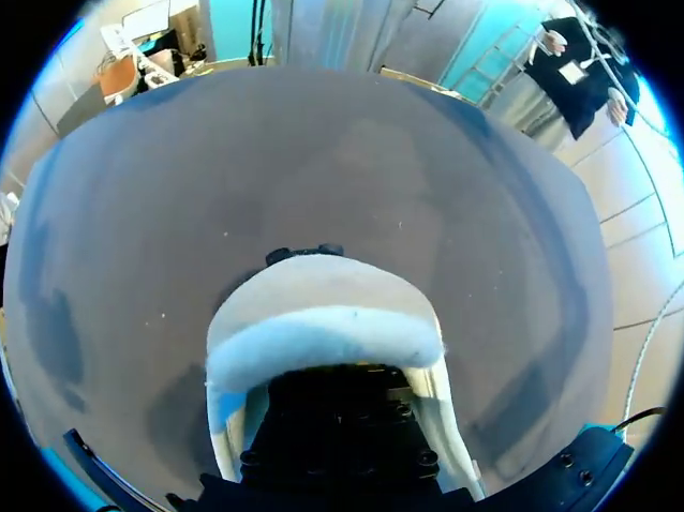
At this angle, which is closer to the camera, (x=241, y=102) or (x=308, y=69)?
(x=241, y=102)

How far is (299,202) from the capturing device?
6.30 inches

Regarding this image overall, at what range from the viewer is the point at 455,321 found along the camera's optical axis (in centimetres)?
15.5

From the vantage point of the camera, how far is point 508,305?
0.169 metres

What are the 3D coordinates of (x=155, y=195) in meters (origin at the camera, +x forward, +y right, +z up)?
(0.141, -0.159, 0.053)

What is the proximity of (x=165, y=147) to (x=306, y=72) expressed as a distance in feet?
0.621

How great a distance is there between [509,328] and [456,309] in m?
0.074

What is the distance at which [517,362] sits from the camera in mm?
155

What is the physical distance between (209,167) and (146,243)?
0.269 ft

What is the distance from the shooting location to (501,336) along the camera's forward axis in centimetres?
15.9

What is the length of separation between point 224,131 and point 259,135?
0.126 ft

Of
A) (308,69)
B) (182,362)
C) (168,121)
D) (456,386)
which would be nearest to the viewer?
(182,362)

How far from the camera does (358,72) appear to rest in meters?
0.232

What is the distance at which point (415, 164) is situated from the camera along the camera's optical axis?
0.192m

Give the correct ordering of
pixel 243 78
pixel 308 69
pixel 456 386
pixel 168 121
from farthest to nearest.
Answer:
pixel 308 69, pixel 243 78, pixel 168 121, pixel 456 386

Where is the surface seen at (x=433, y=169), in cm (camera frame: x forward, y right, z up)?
(19.5, 8.8, 8.3)

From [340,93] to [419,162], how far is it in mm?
121

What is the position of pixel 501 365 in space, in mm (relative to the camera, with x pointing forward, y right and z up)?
(151, 146, -99)

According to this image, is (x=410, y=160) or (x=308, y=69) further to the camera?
(x=308, y=69)

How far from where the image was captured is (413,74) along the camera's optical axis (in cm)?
157.8

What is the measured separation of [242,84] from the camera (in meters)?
0.194

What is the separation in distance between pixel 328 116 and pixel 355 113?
0.097ft
